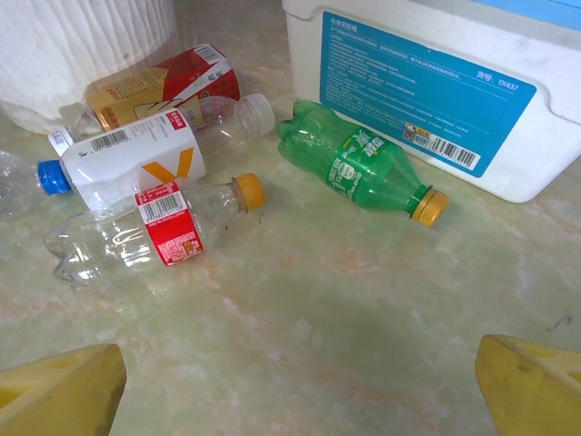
1. If the green bottle at (358,168) and the red-labelled bottle at (168,226) were packed in a box in reverse order from how the photo shows them, which side would the green bottle at (358,168) be on, right or left?
Left
2. A point one quarter of the way from the red-labelled bottle at (168,226) toward the green bottle at (358,168) lies on which side of the red-labelled bottle at (168,226), left or right?
Right
3. Was the camera aimed too far right to have the white box at (554,154) centred?
No
4. A crop window starts centred on the image; to move it farther from the white-labelled bottle at (136,159), should it slide left or right?
Right
5. Which half, bottom or top, does the white-labelled bottle at (136,159) occupy after the frame is given a three-quarter turn clockwise?
Bottom
